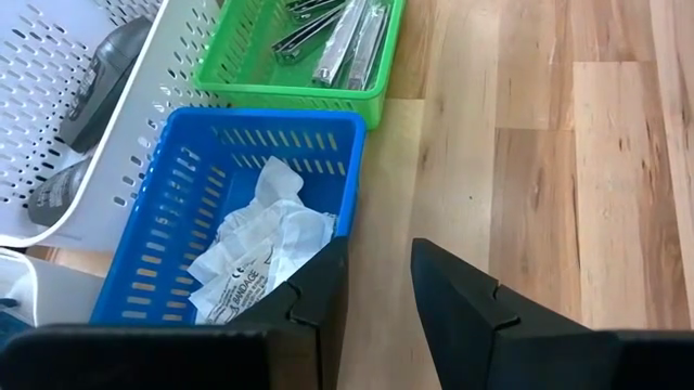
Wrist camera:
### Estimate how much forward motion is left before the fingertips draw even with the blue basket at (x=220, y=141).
111 mm

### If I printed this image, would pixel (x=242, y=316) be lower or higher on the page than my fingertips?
lower

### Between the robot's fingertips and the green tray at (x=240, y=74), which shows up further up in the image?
the green tray at (x=240, y=74)

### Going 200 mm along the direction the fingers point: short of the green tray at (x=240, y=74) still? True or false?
false

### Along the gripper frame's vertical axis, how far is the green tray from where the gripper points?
54 mm up

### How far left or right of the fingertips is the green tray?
83 mm left

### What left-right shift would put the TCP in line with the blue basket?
87 mm left

